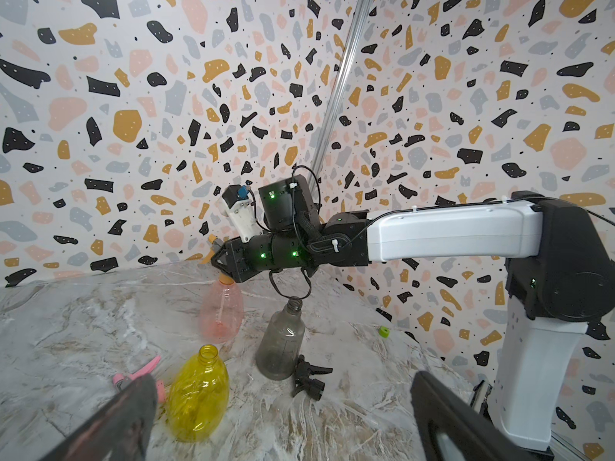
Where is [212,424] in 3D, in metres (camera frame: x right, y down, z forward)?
(-0.136, 0.260, 0.348)

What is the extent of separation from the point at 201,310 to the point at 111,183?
1.080 feet

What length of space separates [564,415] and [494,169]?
54.7cm

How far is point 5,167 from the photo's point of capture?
401 millimetres

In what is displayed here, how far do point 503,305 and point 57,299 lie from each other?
996mm

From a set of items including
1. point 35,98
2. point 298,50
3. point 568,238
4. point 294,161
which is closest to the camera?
point 568,238

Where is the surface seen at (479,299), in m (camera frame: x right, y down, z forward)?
(0.442, 0.170, 0.707)

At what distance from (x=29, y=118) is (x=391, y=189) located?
880 millimetres

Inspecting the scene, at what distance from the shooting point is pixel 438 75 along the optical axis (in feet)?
2.511

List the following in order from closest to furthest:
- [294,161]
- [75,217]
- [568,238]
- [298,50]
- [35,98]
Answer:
1. [568,238]
2. [35,98]
3. [75,217]
4. [298,50]
5. [294,161]

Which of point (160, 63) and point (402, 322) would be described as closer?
point (160, 63)

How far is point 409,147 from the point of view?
0.830 metres

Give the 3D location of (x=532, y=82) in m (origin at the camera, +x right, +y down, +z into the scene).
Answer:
(0.502, -0.312, 0.643)

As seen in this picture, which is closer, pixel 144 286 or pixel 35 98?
pixel 35 98

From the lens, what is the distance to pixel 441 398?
0.078 m

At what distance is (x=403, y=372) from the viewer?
2.073 ft

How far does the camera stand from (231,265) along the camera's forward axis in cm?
40.3

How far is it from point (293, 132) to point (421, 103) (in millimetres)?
390

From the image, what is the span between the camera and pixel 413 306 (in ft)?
2.681

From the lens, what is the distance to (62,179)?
465 millimetres

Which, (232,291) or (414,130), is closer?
(232,291)

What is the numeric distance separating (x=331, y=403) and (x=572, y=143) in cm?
71.3

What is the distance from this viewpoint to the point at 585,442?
0.596 m
